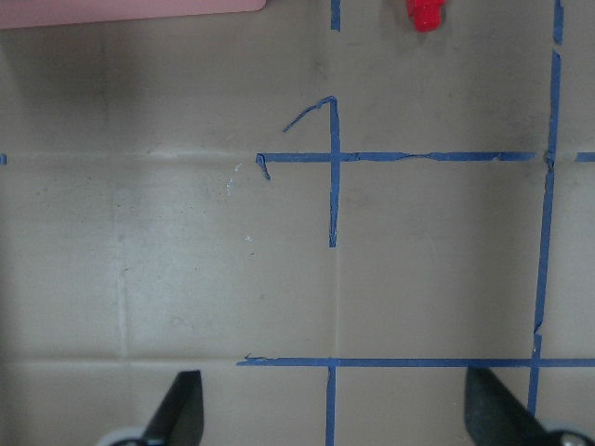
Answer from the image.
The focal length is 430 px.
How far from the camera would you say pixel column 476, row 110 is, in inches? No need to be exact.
19 inches.
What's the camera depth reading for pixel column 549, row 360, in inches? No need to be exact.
20 inches.
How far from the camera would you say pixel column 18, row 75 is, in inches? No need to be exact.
19 inches.
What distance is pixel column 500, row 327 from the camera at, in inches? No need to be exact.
20 inches.
